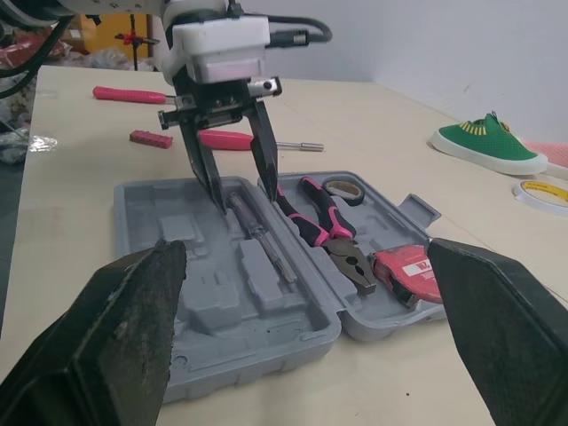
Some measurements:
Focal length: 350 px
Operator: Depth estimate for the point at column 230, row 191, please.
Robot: around 321mm
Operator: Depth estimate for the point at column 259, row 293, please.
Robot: around 220mm
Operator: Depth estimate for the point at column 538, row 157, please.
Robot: around 521mm
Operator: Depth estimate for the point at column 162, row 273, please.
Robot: around 81mm
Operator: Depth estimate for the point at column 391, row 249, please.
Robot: around 274mm
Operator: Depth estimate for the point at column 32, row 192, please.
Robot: around 298mm
